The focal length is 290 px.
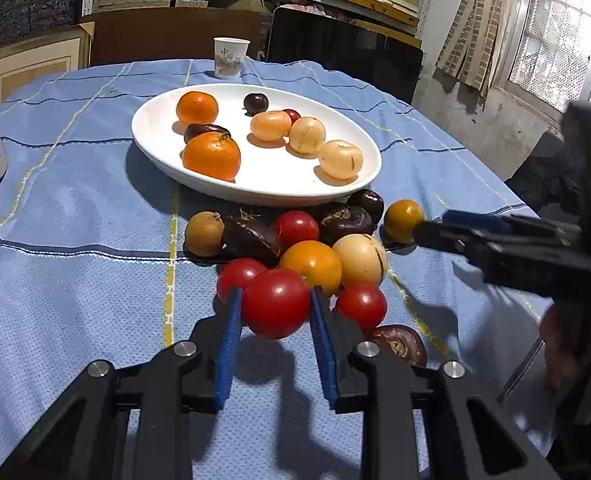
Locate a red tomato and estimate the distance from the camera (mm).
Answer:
[276, 303], 109 mm

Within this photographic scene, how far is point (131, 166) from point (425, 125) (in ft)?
1.78

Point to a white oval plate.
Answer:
(167,150)

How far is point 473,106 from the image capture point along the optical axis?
128.8 cm

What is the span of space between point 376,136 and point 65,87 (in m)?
0.58

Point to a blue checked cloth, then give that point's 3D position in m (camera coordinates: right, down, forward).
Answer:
[69, 244], at (-0.155, 0.005, 0.153)

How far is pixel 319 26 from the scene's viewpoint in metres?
1.13

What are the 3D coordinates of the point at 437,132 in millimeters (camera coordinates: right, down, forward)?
(295, -213, 507)

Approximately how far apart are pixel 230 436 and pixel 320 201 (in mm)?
165

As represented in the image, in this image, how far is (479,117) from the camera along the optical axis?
127.8 cm

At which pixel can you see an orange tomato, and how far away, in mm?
(311, 265), 152 mm

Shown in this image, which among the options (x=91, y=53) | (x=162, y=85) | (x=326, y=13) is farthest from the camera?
(x=326, y=13)

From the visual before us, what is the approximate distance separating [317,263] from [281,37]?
4.506 ft

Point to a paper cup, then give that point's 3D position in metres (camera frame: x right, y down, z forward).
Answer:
(231, 57), at (-0.118, -0.352, 0.464)

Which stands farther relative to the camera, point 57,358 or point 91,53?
point 91,53

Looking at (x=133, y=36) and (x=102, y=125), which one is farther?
(x=133, y=36)

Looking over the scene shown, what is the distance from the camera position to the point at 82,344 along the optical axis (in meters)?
0.11

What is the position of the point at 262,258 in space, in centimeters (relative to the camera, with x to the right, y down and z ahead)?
(-1.9, 1.0, 16.2)

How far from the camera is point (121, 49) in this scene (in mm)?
917

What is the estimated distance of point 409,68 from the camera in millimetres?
1467

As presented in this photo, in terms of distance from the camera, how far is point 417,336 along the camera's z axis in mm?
147

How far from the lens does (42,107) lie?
0.923ft
